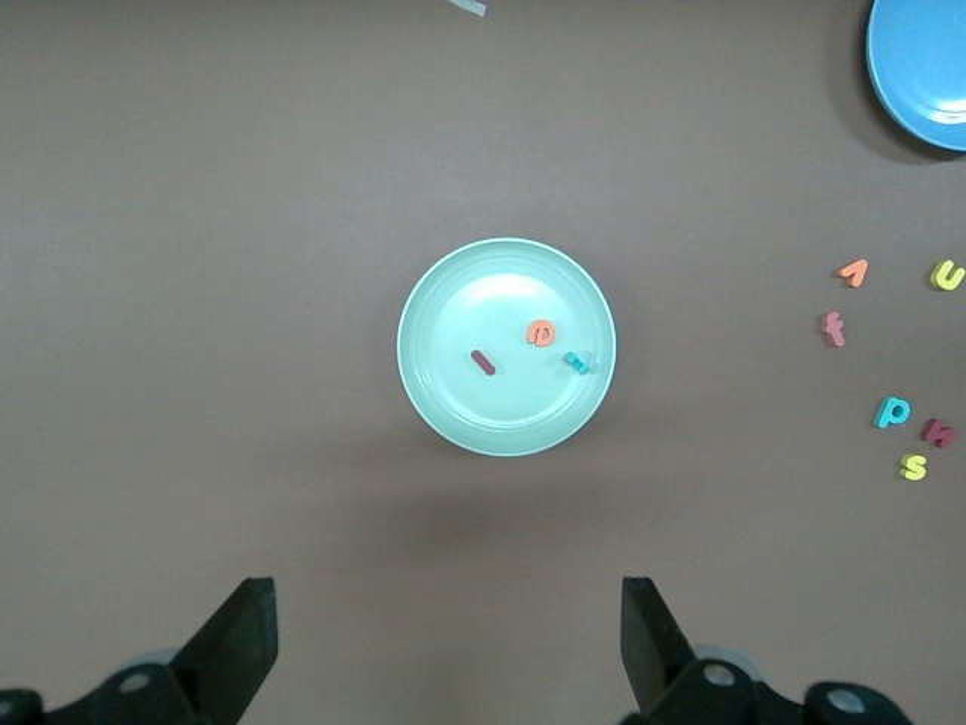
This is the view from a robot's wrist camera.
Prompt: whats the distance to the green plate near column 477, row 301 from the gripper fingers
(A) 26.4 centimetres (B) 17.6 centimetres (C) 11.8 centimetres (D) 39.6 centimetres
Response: D

